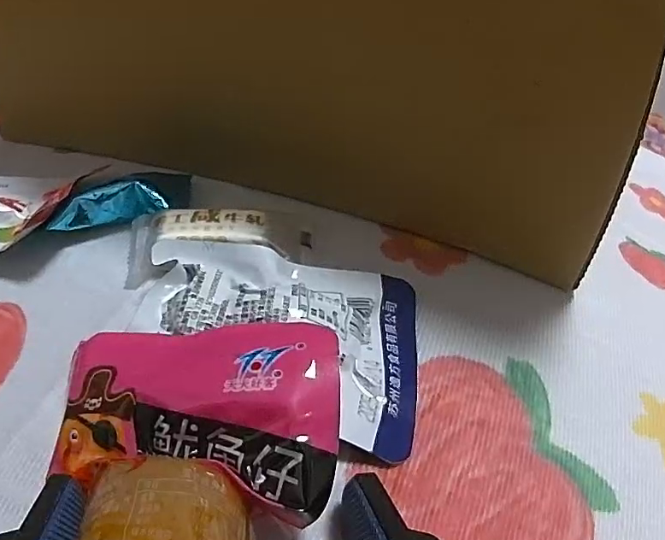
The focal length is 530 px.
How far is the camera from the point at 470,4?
0.463ft

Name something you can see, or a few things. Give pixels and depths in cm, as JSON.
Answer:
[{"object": "cardboard box", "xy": [313, 111], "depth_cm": 18.7}, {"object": "pink squid snack pack", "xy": [176, 521], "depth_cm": 8.6}]

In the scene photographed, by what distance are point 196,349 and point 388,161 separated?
0.10 metres

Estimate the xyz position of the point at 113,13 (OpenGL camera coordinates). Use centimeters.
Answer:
(-8.1, 10.7, -18.2)

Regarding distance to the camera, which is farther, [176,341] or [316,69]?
[316,69]

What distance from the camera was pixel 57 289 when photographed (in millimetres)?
169

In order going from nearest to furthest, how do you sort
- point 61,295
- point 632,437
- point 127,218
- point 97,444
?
1. point 97,444
2. point 632,437
3. point 61,295
4. point 127,218

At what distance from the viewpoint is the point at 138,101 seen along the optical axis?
0.690 feet

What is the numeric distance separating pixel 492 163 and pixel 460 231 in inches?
1.28

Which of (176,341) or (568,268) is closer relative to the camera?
(176,341)

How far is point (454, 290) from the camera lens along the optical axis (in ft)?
0.61

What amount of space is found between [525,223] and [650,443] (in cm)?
8.7

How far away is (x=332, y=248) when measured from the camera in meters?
0.20

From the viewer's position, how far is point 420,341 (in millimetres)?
166

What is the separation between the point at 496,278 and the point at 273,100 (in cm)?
10.5

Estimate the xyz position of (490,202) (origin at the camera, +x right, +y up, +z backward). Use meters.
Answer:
(0.057, 0.025, -0.184)

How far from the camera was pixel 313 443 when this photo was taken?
106mm

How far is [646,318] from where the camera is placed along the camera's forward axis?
7.40 inches
